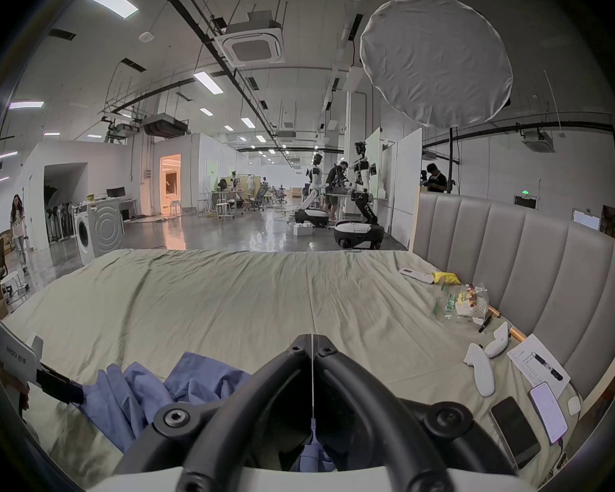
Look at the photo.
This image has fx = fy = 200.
does the spot at pixel x=373, y=226 exceed 2 m in distance from the camera
Return a boolean. -> true
Tell me if the spot at pixel x=280, y=137 is beyond 20 m from the camera. Return a boolean. -> false
Give the depth of the spot at pixel x=195, y=243 relative to the camera. -> about 3.11 m
In terms of distance from the camera, does the spot at pixel x=196, y=387 exceed the spot at pixel x=357, y=82? Return a boolean. -> false
Please tell me the depth of the spot at pixel x=396, y=135 as seen from the camera. -> about 5.83 m
Q: distance between the spot at pixel x=396, y=135 and the spot at pixel x=357, y=82? -> about 3.15 m
